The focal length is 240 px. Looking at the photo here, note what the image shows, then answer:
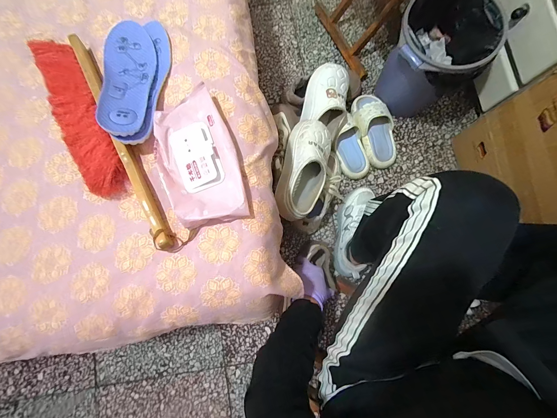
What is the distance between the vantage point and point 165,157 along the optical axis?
0.363 metres

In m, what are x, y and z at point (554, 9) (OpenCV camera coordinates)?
(0.603, -0.436, 0.526)

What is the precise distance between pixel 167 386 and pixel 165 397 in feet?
0.109

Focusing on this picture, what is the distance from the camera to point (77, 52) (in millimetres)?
412

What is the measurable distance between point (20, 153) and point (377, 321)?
65.2 centimetres

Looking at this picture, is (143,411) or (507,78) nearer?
(507,78)

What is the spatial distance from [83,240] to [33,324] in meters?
0.144

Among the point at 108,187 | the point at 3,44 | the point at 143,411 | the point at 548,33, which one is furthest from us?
the point at 143,411

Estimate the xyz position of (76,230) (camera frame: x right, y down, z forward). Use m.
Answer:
(-0.313, 0.033, 0.373)

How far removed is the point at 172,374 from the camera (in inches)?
28.94

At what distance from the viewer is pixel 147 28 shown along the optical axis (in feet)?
1.391

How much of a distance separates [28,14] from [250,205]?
584 mm

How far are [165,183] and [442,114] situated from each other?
2.935ft

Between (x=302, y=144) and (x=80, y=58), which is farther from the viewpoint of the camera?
(x=302, y=144)

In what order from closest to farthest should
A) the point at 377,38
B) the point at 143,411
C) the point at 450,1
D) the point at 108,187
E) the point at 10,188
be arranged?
the point at 108,187 → the point at 10,188 → the point at 450,1 → the point at 143,411 → the point at 377,38

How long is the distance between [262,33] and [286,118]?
0.504 meters

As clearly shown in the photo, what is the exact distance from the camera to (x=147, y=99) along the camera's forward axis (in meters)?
0.388

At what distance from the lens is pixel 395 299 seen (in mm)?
369

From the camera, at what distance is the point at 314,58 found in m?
0.862

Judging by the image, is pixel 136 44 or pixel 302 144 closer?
pixel 136 44

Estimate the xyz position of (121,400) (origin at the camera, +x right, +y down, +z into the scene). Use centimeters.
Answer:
(-48.8, 59.5, 74.8)

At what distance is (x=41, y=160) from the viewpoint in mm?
403

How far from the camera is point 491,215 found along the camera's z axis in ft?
1.069
